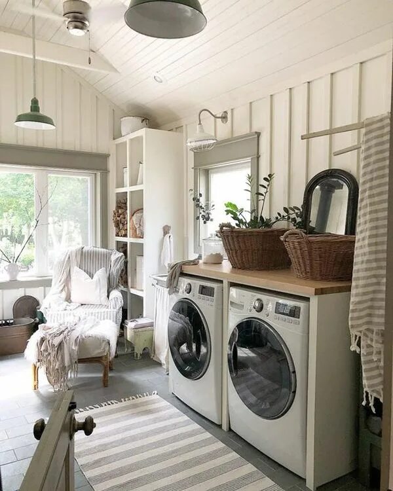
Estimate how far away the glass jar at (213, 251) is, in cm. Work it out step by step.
Edges: (213, 234), (213, 264)
Real size: about 22.1 cm
Size in the image = 264 - 234 = 30 px
Focal length: about 420 px
Distance = focal length * real size / size in the image = 420 * 22.1 / 30 = 309.4 cm
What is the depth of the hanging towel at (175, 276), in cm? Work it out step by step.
Edges: (198, 257), (169, 294)
Real size: about 33.6 cm
Size in the image = sqrt((198 - 169)^2 + (294 - 257)^2) = 47 px
Distance = focal length * real size / size in the image = 420 * 33.6 / 47 = 300.3 cm
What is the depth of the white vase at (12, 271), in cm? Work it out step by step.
Edges: (12, 262), (12, 280)
Real size: about 18.9 cm
Size in the image = 280 - 262 = 18 px
Distance = focal length * real size / size in the image = 420 * 18.9 / 18 = 441.0 cm
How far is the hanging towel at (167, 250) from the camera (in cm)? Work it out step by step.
Edges: (167, 233), (167, 268)
Real size: about 34.9 cm
Size in the image = 268 - 233 = 35 px
Distance = focal length * real size / size in the image = 420 * 34.9 / 35 = 418.8 cm
